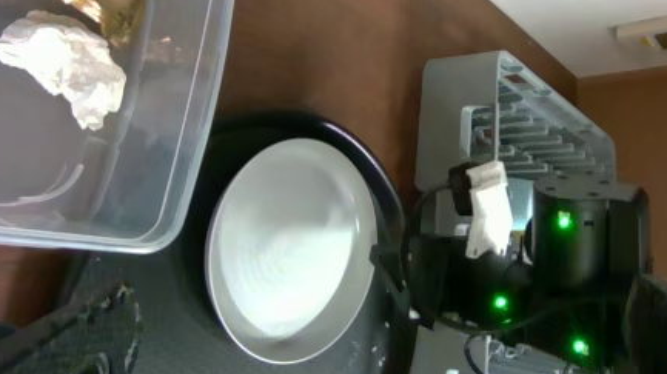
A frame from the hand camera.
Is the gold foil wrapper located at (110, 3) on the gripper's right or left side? Left
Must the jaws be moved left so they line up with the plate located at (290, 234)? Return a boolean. True
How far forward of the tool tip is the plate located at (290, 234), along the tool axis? About 0.286 meters
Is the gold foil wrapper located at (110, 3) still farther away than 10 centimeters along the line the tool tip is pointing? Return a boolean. True
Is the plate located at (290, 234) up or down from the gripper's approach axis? Down
